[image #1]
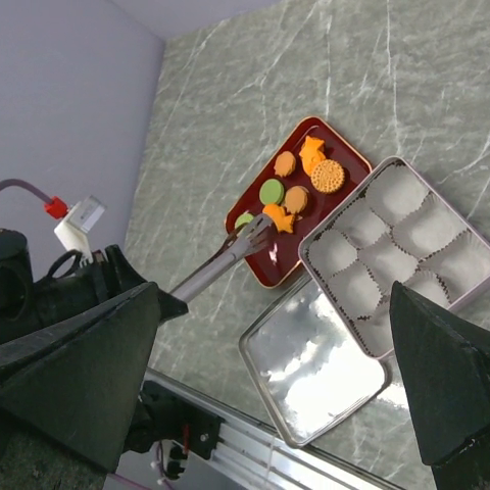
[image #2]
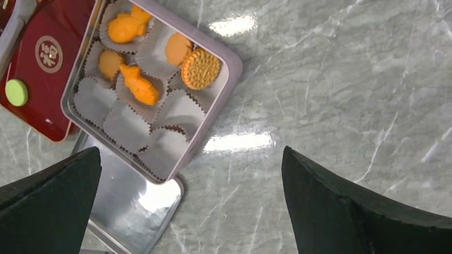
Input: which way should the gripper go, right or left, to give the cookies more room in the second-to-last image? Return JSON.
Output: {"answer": "left"}
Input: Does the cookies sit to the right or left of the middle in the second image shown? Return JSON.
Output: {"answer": "left"}
